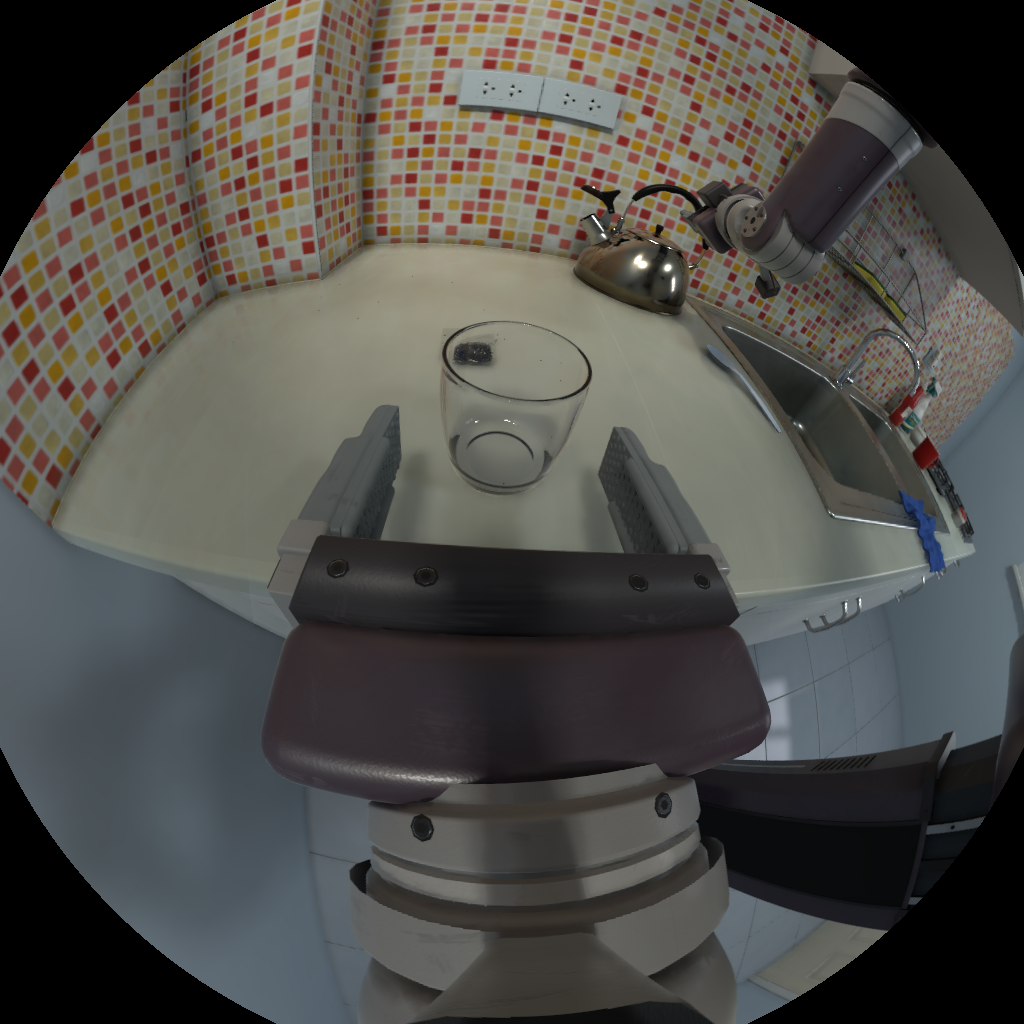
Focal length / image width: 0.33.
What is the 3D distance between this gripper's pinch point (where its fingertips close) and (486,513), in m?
0.05

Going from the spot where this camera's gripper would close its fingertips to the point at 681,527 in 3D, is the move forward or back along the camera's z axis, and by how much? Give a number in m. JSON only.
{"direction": "back", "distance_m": 0.052}

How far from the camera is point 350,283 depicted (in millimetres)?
341

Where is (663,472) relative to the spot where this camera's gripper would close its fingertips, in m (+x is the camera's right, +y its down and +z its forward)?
(0.061, 0.017, -0.029)

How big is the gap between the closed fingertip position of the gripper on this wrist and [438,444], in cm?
7.6

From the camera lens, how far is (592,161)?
32.4 centimetres

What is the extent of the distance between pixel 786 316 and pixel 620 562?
0.89m

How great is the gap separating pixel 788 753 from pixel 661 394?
155.2 centimetres

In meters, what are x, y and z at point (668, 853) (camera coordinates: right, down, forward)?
(0.021, 0.046, 0.025)

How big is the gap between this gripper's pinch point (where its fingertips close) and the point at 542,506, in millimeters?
59

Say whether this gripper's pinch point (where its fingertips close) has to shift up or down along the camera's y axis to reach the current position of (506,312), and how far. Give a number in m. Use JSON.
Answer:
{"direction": "up", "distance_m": 0.184}

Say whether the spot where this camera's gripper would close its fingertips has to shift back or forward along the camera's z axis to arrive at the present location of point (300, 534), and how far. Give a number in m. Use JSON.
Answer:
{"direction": "back", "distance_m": 0.076}

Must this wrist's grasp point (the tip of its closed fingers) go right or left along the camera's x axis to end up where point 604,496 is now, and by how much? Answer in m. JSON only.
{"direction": "right", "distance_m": 0.061}

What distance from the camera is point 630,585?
66 mm

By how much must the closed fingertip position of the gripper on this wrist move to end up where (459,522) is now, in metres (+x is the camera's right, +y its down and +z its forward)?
(-0.026, 0.038, 0.034)

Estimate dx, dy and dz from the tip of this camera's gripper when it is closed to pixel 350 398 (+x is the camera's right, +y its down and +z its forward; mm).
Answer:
(-117, -52, 74)

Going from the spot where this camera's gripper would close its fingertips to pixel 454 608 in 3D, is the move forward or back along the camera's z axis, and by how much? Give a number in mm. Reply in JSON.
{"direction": "back", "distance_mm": 93}

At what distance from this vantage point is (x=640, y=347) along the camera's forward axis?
1.085ft

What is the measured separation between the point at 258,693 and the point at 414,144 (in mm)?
1078

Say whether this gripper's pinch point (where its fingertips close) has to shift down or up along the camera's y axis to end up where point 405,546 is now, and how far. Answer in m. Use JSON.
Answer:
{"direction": "down", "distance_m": 0.039}
